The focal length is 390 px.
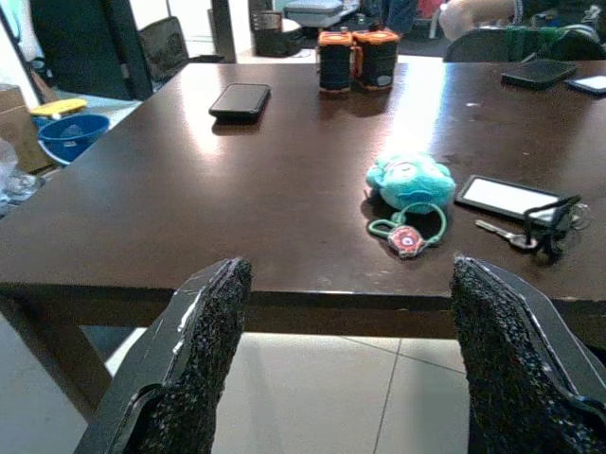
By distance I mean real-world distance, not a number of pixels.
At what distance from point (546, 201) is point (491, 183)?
0.056 metres

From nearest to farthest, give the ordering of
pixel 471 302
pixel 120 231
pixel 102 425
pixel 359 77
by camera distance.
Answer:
pixel 102 425 → pixel 471 302 → pixel 120 231 → pixel 359 77

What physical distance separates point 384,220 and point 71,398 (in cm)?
37.0

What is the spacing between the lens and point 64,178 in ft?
1.486

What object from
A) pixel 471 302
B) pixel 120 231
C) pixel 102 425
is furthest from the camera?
pixel 120 231

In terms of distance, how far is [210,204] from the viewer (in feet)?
1.308

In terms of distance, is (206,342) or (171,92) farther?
(171,92)

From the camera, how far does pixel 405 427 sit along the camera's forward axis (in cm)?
90.0

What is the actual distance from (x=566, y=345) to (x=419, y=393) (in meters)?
1.012

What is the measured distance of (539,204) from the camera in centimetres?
37.7

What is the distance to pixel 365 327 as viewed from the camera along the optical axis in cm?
29.2

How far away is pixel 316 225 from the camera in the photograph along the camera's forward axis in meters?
0.363

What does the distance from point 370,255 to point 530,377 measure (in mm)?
257

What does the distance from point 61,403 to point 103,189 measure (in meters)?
0.224

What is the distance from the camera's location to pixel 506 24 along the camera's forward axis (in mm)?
1483

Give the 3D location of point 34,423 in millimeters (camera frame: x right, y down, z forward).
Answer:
(-254, 186, 349)

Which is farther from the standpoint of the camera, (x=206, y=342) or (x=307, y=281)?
(x=307, y=281)

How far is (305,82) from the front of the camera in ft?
2.473

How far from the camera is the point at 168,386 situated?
0.065 meters

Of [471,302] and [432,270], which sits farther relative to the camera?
[432,270]

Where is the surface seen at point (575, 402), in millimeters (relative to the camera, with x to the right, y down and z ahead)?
(42, 29, 62)

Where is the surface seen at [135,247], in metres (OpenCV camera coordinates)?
(-0.156, 0.024, 0.342)

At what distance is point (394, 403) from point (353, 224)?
2.478 feet
